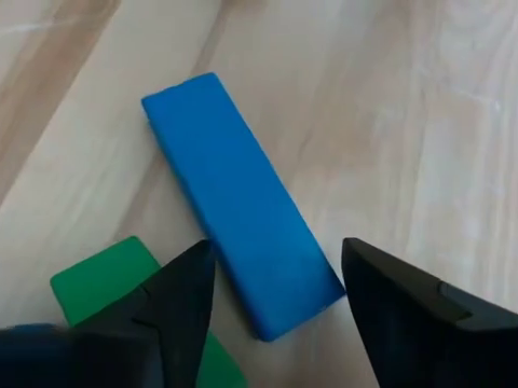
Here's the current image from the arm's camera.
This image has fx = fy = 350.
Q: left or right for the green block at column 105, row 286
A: Left
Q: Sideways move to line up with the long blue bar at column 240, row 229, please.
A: Left by 1.1 centimeters
